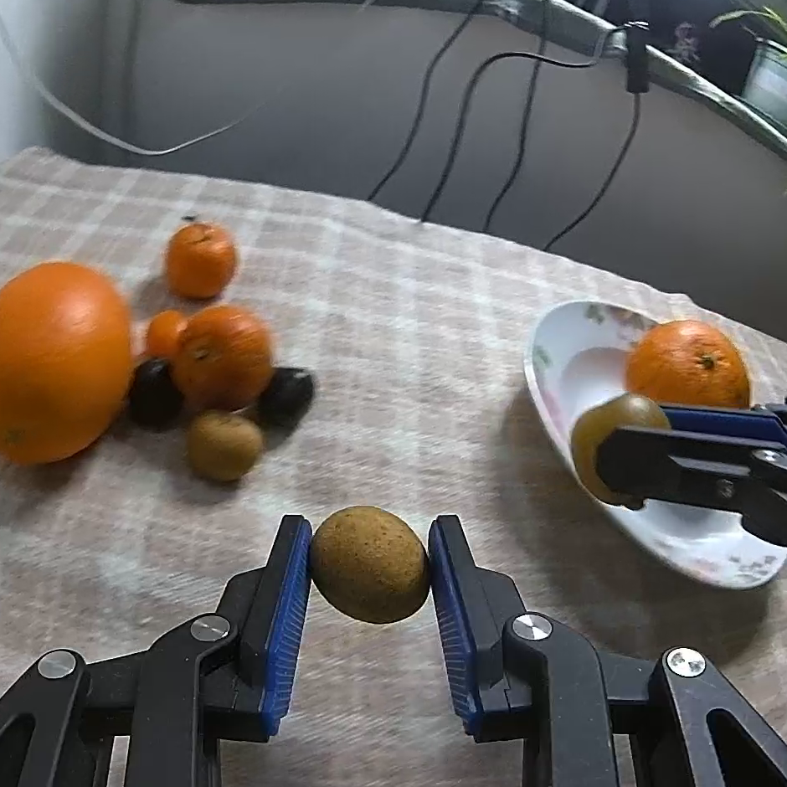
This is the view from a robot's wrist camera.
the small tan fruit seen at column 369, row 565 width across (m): 0.024
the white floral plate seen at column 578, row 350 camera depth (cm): 25.7
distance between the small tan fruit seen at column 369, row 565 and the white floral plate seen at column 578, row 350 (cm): 20.2
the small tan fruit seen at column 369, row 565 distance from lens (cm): 9.7
